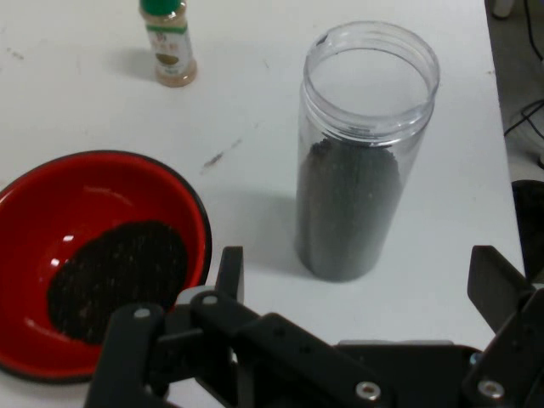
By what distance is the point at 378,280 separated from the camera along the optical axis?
364 mm

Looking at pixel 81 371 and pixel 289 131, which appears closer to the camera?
pixel 81 371

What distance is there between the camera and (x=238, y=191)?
0.412 m

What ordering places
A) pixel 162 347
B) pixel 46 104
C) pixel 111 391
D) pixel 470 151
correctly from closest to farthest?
pixel 111 391 < pixel 162 347 < pixel 470 151 < pixel 46 104

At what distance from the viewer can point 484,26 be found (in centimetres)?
48.5

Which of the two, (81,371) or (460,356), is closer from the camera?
(460,356)

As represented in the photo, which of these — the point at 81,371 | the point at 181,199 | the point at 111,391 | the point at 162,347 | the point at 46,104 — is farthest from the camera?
the point at 46,104

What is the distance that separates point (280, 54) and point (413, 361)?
414 mm

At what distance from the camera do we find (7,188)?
1.121ft

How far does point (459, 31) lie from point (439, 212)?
0.196 m

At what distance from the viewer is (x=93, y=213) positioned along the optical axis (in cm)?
38.0

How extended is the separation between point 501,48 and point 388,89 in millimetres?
1160

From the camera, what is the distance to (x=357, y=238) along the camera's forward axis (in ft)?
1.012

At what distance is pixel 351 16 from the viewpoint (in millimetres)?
502

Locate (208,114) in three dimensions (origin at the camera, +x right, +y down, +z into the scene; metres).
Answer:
(-0.056, -0.079, 0.454)

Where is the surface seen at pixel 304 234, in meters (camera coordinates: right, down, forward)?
(0.021, 0.020, 0.338)

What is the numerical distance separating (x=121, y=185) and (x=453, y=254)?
24.4 cm

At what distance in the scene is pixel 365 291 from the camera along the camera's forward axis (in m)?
0.360

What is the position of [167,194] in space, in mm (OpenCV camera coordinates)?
(-73, -6, 355)

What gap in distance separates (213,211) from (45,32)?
0.891 ft

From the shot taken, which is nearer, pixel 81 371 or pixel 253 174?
pixel 81 371

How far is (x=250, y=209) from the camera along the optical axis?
402 mm

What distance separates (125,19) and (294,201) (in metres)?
0.271
